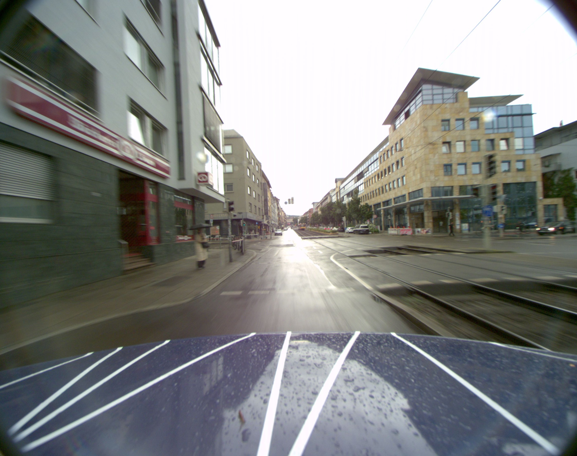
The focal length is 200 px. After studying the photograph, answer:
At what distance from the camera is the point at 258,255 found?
45.5 ft

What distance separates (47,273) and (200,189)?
8.06 meters

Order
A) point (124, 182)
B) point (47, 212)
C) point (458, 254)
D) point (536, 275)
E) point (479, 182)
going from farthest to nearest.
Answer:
1. point (479, 182)
2. point (458, 254)
3. point (124, 182)
4. point (536, 275)
5. point (47, 212)

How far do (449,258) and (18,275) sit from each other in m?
13.9

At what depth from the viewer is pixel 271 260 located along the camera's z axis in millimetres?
11506

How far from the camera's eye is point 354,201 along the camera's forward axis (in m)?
51.3

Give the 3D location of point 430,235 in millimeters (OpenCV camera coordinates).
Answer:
(19527, 748, 28021)

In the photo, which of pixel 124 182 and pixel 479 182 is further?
pixel 479 182

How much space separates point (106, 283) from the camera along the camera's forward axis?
6.53 metres

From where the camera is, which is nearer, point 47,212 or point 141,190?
point 47,212

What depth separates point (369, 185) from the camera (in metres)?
51.3

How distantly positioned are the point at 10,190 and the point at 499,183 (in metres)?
45.2

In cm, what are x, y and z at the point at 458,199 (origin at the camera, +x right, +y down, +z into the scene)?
(2472, -445, 2975)

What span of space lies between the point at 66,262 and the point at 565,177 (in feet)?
198

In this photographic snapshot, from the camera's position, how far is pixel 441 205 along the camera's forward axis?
30.0 meters

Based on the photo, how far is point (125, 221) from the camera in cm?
811

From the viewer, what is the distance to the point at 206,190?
13.1m

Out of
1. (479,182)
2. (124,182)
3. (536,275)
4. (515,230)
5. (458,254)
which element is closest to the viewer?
(536,275)

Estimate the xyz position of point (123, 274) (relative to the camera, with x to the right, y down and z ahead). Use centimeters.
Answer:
(-584, 156, 714)

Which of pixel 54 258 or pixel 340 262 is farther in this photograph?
pixel 340 262

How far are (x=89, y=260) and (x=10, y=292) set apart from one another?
177 cm

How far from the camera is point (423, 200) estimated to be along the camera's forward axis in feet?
95.9

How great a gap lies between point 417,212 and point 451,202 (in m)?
5.16
